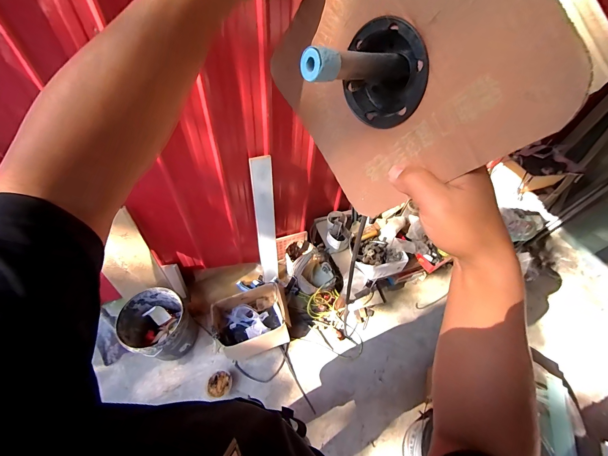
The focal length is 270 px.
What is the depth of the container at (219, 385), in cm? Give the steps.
Edges: (219, 370), (219, 398)
True size ≈ 14.8 cm
Apparent size = 398 - 370 = 28 px
Distance = focal length * true size / apparent size = 270 * 14.8 / 28 = 142.7 cm
